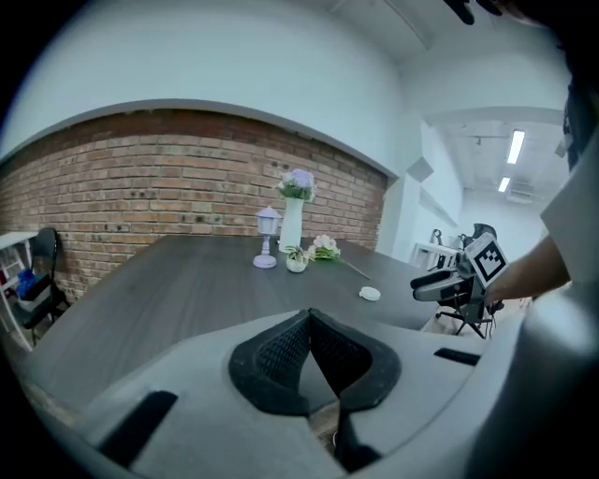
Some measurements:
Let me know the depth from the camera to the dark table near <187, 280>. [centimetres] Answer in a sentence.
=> The distance from the camera to the dark table near <187, 280> is 28.2 centimetres.
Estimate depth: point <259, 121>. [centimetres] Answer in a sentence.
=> The range from the camera to point <259, 121> is 65.6 centimetres.
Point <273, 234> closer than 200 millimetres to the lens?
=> nope
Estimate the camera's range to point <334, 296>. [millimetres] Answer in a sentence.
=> Looking through the camera, point <334, 296> is about 327 millimetres away.
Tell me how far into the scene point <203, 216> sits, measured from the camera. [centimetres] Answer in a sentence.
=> The camera is separated from point <203, 216> by 66.1 centimetres.
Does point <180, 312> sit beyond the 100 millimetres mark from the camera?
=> yep
